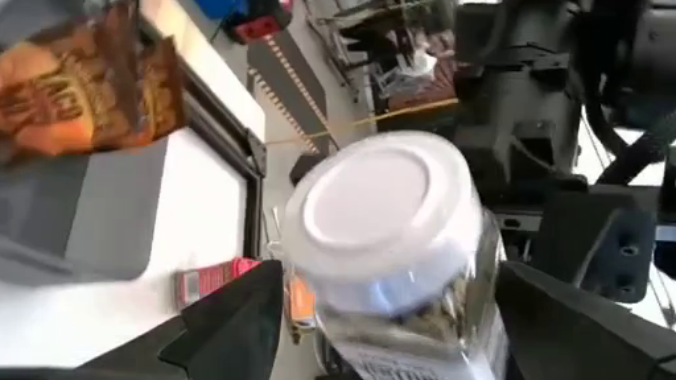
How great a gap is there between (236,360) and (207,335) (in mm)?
11

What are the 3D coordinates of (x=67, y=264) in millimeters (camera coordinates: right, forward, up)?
(-169, 269, -47)

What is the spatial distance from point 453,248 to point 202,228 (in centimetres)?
50.2

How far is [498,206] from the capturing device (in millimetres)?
168

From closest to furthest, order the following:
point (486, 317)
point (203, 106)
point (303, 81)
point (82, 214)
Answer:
point (486, 317) → point (82, 214) → point (203, 106) → point (303, 81)

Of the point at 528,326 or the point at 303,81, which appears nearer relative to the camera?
the point at 528,326

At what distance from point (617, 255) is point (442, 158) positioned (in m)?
0.085

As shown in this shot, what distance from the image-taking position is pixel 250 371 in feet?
0.263

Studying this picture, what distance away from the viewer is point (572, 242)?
13.3 centimetres

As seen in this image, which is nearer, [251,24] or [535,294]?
[535,294]

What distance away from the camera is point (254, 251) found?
2.004 feet

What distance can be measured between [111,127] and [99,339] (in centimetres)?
19.6

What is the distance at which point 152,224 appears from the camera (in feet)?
1.117

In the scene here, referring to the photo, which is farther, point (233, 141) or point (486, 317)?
point (233, 141)

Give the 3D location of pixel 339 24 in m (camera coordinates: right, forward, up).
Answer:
(0.021, 3.987, 1.523)

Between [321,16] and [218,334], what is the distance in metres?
4.233

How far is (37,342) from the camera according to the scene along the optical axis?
31.7cm

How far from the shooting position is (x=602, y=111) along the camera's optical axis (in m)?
0.207

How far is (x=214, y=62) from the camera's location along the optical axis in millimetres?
666

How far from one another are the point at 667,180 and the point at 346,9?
13.620 ft

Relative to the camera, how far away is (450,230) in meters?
0.089

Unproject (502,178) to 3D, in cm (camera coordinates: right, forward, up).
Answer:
(6.4, 16.4, 0.4)

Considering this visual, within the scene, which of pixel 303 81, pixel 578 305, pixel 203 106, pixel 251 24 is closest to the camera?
pixel 578 305
